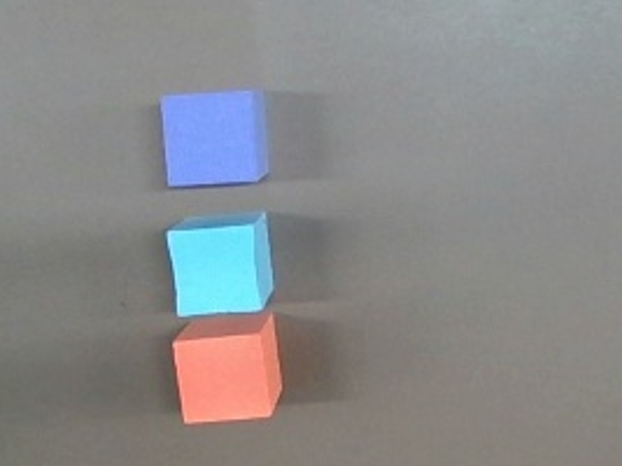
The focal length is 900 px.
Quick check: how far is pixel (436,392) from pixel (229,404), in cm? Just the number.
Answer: 16.0
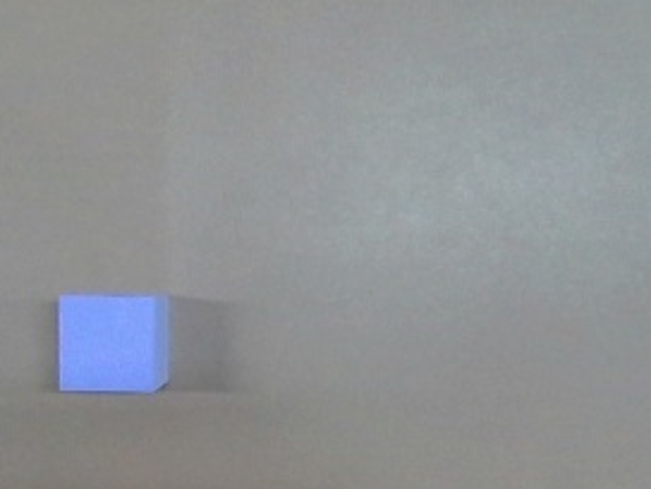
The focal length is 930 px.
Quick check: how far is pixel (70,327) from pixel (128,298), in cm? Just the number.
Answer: 4.1
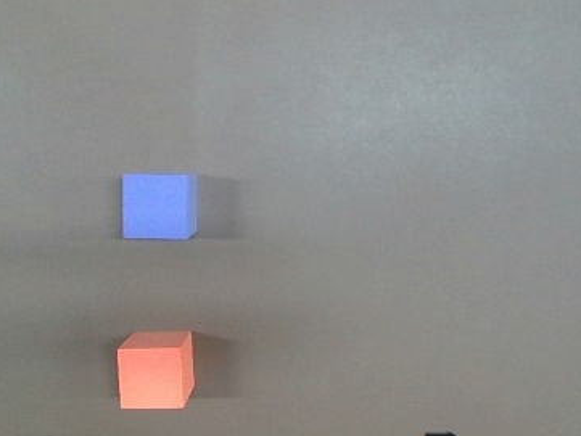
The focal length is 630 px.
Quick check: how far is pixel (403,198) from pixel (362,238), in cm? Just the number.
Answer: 5.8
